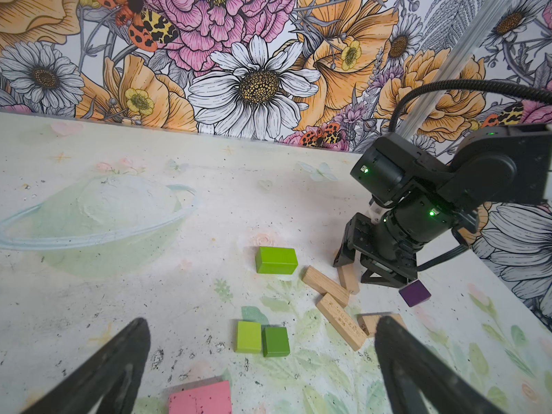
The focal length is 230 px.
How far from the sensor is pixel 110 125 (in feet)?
1.62

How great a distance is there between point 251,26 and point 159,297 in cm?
52.3

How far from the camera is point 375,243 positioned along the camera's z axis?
342mm

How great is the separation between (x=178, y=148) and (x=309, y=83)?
37.9 cm

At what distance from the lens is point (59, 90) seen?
0.46 meters

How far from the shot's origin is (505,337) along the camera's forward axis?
457 mm

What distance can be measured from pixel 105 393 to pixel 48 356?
0.25 metres

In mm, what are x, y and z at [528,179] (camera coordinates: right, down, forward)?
(219, -23, 214)

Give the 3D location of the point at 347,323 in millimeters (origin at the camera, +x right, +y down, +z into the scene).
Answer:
(103, 157, 349)

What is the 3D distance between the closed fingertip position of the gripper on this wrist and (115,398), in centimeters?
5.3

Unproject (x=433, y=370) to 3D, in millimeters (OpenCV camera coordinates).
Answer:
(45, 44, 71)

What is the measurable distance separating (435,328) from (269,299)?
0.966ft

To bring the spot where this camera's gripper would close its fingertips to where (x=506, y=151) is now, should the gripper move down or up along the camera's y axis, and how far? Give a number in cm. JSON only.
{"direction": "up", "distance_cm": 9.4}

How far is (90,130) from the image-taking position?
0.46 m

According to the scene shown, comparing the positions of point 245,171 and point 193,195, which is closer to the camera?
point 193,195

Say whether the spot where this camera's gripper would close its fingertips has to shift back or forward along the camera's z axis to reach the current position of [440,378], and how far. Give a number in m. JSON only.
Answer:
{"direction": "back", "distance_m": 0.027}

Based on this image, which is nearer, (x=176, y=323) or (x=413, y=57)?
(x=176, y=323)

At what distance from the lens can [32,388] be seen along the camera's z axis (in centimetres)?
20.8

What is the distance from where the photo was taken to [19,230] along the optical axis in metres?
0.29

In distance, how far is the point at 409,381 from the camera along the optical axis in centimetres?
8.5

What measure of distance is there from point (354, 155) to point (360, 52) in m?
0.29

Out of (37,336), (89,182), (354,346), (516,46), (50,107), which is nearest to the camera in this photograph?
(37,336)

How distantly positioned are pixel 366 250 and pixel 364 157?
125 mm

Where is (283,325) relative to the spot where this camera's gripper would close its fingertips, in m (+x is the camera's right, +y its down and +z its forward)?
(0.015, 0.106, 0.233)

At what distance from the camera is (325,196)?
57.5 cm

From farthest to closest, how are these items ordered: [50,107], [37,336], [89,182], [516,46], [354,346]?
[516,46]
[50,107]
[89,182]
[354,346]
[37,336]

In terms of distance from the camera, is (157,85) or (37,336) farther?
(157,85)
